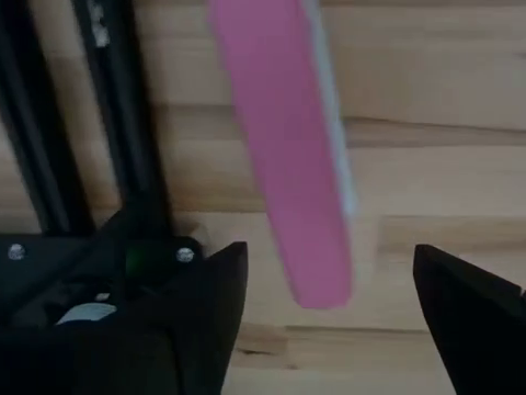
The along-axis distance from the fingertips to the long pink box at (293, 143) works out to 33 millimetres.
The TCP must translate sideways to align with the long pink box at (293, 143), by 14 millimetres to the left.
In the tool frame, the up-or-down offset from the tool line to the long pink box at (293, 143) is 31 millimetres up.
